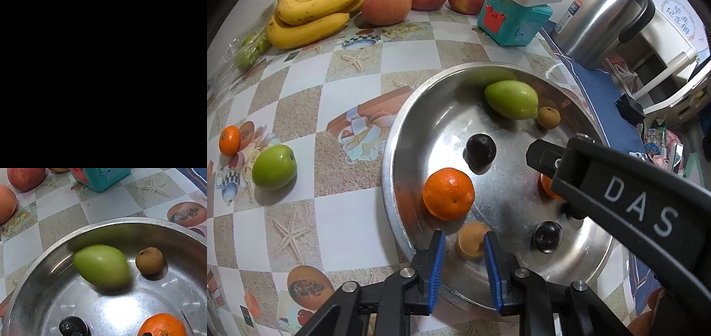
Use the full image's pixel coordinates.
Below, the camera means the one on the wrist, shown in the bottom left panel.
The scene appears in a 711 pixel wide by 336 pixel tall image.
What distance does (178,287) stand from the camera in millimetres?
169

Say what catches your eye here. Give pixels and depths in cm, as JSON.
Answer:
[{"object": "steel bowl", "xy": [7, 324], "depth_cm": 16.2}]

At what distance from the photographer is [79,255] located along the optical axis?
183 millimetres

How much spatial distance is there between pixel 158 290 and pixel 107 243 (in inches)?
2.75

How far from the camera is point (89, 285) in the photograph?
0.638 ft

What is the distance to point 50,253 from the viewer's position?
0.621 feet

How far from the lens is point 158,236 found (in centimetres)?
17.7

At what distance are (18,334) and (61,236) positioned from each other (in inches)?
5.15

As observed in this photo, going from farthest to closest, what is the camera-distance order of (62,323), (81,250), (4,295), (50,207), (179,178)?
(50,207) > (179,178) > (4,295) > (81,250) > (62,323)

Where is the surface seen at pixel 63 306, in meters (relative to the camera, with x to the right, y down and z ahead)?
(-0.043, 0.056, 0.189)

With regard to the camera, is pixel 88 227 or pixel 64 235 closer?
pixel 88 227

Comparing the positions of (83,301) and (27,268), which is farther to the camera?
(27,268)

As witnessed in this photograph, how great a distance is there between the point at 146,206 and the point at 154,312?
0.133 m

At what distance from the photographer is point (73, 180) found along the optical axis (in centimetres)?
30.5

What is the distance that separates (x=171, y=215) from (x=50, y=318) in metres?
0.182

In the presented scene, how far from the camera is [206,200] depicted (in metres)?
0.214

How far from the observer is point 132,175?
273 millimetres

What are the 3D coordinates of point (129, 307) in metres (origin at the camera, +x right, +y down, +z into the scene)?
(0.025, 0.052, 0.173)
